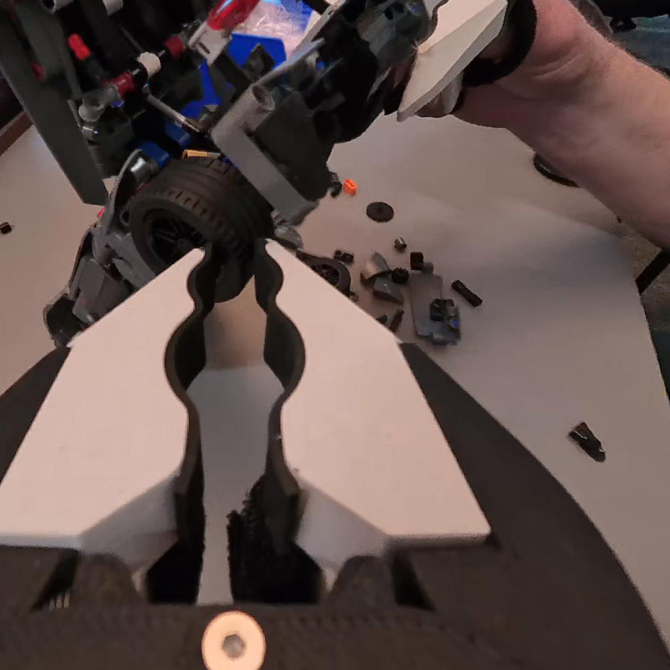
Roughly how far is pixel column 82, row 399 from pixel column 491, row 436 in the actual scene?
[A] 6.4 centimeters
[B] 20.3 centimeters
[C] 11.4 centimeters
A
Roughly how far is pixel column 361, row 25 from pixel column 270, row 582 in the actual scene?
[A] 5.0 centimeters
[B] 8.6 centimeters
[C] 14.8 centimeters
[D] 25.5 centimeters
D
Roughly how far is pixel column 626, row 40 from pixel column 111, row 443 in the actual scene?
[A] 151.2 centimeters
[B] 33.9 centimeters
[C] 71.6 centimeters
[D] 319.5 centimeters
D
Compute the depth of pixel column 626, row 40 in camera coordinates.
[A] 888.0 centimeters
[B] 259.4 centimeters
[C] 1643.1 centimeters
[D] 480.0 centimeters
B
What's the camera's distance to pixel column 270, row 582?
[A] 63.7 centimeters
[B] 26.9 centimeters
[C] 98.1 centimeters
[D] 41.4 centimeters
B
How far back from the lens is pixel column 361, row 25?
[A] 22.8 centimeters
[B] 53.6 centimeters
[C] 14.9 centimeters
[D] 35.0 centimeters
C
